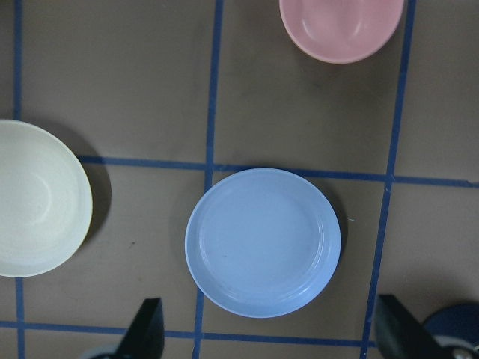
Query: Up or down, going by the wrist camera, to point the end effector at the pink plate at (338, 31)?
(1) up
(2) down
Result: (1)
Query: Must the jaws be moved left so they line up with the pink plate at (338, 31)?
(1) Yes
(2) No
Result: (2)
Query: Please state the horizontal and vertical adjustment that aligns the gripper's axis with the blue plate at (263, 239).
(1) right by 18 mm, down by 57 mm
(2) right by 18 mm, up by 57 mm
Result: (1)
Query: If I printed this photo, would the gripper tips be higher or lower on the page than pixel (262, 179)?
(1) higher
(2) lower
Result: (2)
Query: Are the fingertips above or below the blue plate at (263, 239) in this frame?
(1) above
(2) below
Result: (2)
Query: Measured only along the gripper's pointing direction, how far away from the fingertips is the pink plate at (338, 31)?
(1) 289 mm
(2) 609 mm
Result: (1)
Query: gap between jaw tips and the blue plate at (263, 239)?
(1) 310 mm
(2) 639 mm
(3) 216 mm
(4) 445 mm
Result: (1)
